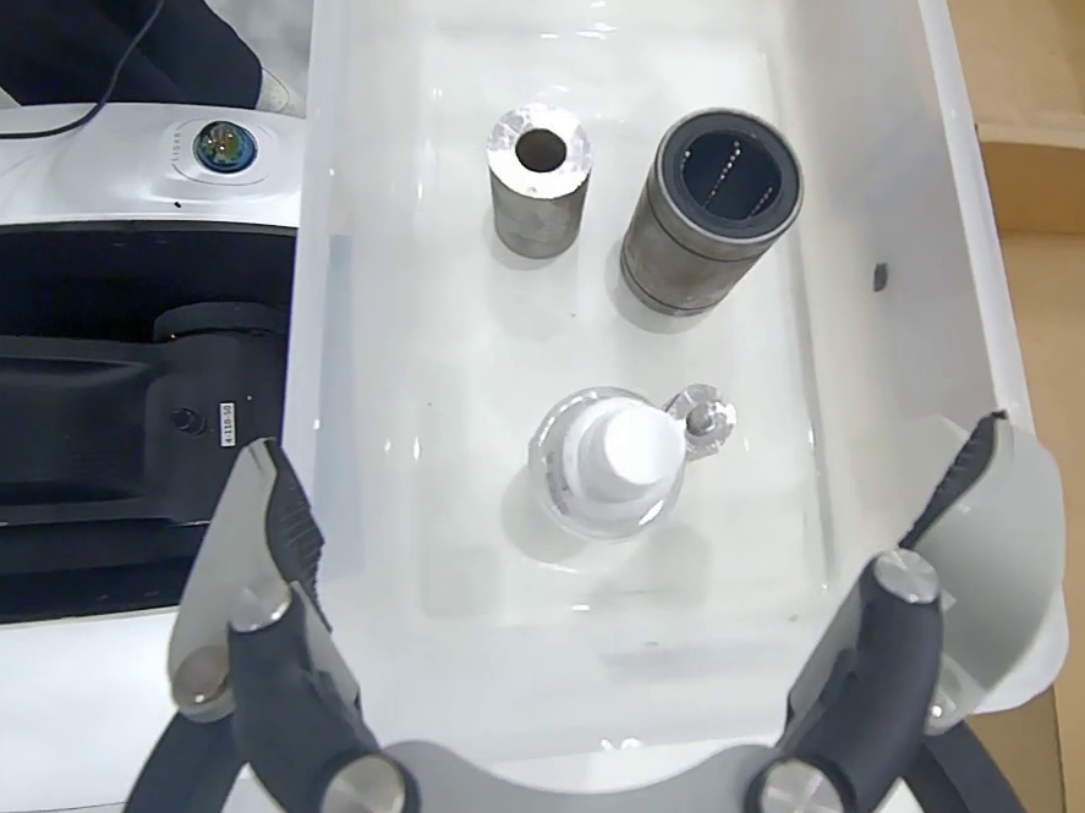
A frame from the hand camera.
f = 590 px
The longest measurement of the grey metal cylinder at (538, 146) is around 2.3 in.
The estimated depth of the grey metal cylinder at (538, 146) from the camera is 8.4 in.
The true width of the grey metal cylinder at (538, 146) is 1.4 in.
